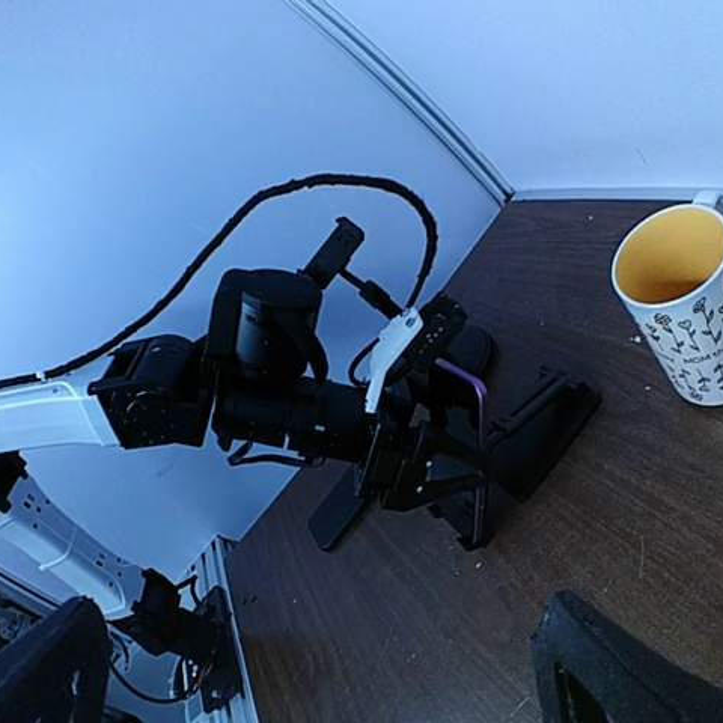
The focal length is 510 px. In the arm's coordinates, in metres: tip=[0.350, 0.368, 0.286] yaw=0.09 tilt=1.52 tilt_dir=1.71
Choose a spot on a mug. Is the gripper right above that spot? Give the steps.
Mug: at (678, 270)
Going straight down, the gripper lands: below the picture
Offset right in the picture ≈ 0.180 m
Offset up in the picture ≈ 0.230 m
Picture right, in the arm's axes = (cos(yaw), sin(yaw)) = (cos(0.09), sin(0.09)) = (0.996, 0.090)
Picture up, in the arm's axes = (-sin(yaw), cos(yaw)) = (-0.090, 0.996)
Move = offset right × picture right + offset up × picture up = 0.180 × (0.996, 0.090) + 0.230 × (-0.090, 0.996) = (0.159, 0.245) m
New position = tip + move = (0.350, 0.368) + (0.159, 0.245) = (0.509, 0.613) m
Distance to move = √(0.159² + 0.245²) = 0.292 m
Lined up (within 0.02 m)? 0.292 ≥ 0.02, so no
